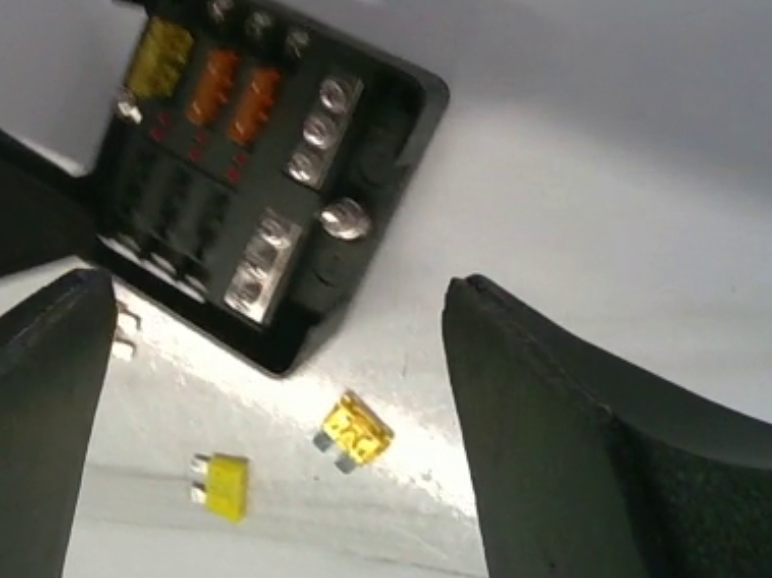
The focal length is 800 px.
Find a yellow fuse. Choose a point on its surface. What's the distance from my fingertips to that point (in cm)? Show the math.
Where the fingertips would meet: pixel (262, 289), depth ≈ 14.9 cm
Yellow fuse: pixel (353, 430), depth ≈ 23.4 cm
Ahead = object depth − fingertip depth = 23.4 − 14.9 = 8.5 cm
Right of the fingertips ≈ 2.3 cm
Down from the fingertips ≈ 5.2 cm
Distance = √(ahead² + right² + down²) = √(8.5² + 2.3² + 5.2²) = 10.2 cm
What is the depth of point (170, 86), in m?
0.215
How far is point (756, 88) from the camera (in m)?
0.184
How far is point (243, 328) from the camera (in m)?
0.216
